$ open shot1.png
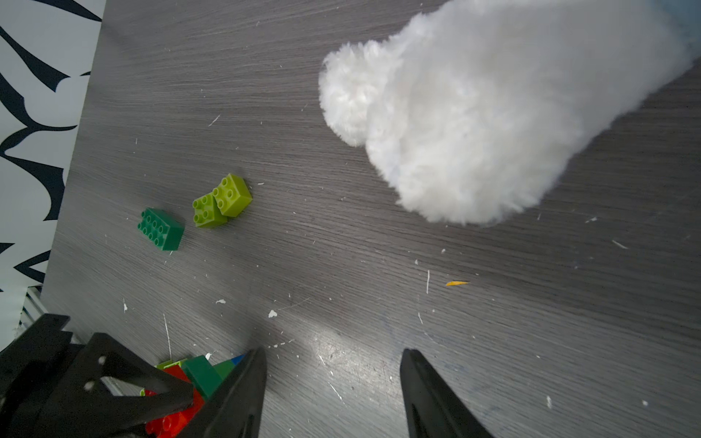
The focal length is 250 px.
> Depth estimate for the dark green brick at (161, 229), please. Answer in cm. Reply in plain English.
Maybe 32 cm.
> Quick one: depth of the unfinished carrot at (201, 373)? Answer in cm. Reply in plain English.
20 cm, roughly.
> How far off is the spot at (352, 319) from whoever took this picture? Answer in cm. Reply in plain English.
It's roughly 21 cm from the lens.
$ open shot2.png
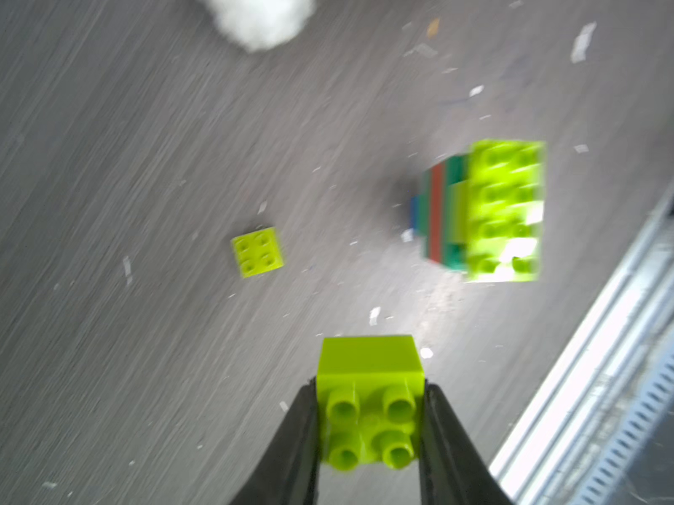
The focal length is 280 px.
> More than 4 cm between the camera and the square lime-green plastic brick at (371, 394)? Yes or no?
yes
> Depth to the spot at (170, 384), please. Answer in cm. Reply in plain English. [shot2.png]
Roughly 27 cm from the viewpoint.
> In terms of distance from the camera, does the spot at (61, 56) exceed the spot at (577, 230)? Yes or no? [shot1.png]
yes
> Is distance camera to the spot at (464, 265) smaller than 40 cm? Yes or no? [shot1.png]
yes
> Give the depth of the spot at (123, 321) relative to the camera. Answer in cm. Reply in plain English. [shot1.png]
That's 37 cm.
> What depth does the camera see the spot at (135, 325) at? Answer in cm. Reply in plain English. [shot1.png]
It's 35 cm away.
